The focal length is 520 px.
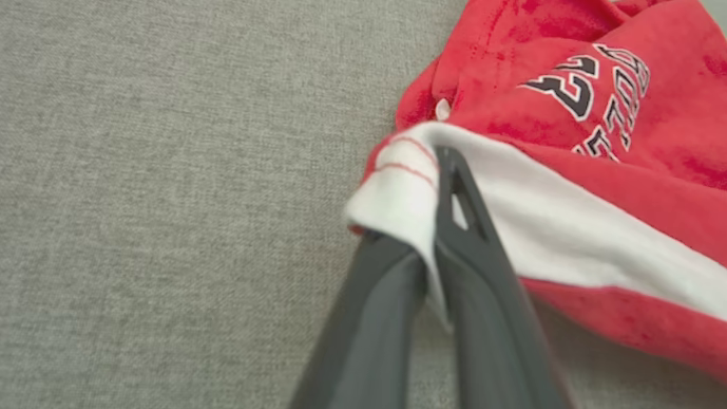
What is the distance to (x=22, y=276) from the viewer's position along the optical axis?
0.131 meters

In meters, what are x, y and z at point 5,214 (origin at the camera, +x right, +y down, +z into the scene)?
(-0.089, 0.002, 0.137)

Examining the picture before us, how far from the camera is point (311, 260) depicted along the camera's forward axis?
5.91 inches

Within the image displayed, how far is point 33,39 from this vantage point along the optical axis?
0.167 metres

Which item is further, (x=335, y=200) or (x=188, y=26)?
(x=188, y=26)

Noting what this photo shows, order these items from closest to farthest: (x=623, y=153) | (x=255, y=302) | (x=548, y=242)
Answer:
(x=548, y=242), (x=255, y=302), (x=623, y=153)

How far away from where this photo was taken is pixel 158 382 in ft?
0.417

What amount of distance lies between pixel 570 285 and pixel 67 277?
120mm

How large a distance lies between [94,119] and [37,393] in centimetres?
7.5

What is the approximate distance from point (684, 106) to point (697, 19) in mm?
45

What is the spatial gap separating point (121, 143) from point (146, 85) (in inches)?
0.97

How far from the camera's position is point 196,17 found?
19.1 cm

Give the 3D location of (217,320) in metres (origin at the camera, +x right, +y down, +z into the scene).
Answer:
(-0.036, 0.028, 0.137)

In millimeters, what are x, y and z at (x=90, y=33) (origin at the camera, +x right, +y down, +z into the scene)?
(-92, -58, 174)

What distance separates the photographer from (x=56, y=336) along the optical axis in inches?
4.97

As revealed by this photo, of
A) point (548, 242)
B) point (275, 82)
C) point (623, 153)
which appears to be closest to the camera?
point (548, 242)

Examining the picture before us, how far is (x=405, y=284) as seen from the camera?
7.3cm

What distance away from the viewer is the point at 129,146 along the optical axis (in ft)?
0.509

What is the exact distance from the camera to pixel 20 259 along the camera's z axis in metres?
0.133

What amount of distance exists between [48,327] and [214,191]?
0.051 metres

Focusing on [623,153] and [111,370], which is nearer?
[111,370]

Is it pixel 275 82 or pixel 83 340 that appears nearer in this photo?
pixel 83 340

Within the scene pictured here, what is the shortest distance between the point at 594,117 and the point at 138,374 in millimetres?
137
